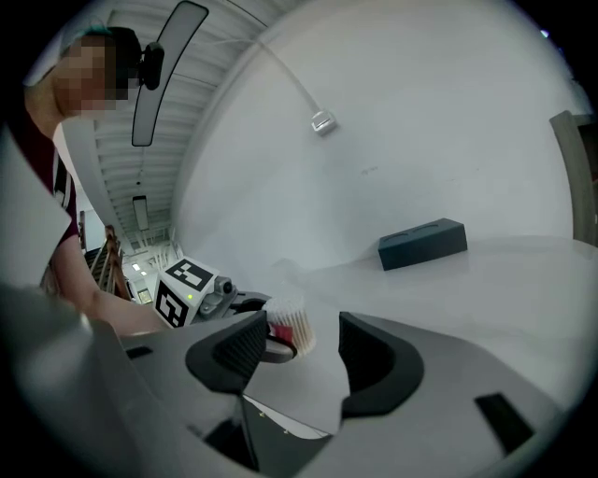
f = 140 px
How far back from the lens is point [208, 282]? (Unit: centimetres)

16.6 centimetres

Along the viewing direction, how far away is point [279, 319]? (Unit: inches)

5.7 inches

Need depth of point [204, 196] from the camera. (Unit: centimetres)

118.2 centimetres

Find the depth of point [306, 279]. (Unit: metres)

0.588 metres

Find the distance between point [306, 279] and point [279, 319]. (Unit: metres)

0.452 metres

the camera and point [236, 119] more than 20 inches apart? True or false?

true

